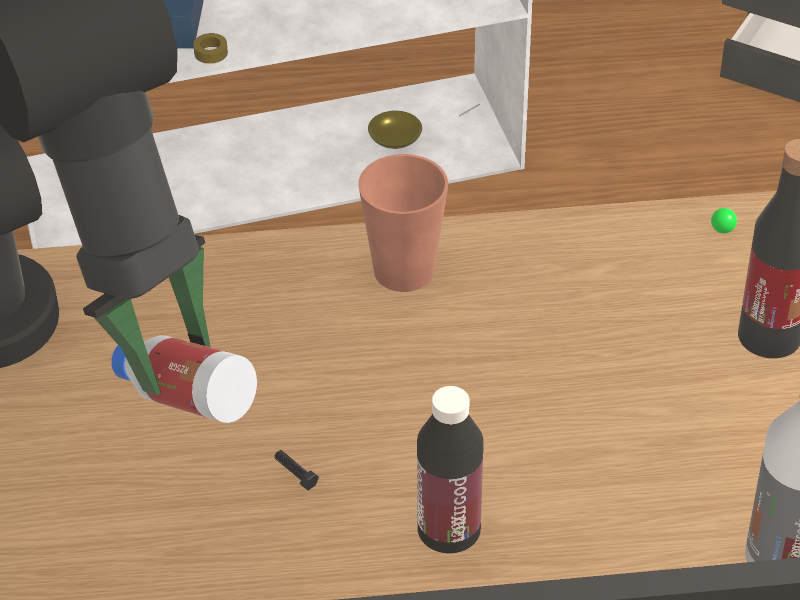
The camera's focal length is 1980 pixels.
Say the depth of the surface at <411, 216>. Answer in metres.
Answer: 1.84
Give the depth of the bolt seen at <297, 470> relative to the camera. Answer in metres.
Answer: 1.75
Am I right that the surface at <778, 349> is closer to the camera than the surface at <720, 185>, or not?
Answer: yes
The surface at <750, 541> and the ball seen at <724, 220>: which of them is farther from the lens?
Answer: ball seen at <724, 220>
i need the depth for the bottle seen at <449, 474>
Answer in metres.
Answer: 1.62
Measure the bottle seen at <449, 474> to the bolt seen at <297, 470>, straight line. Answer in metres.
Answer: 0.18
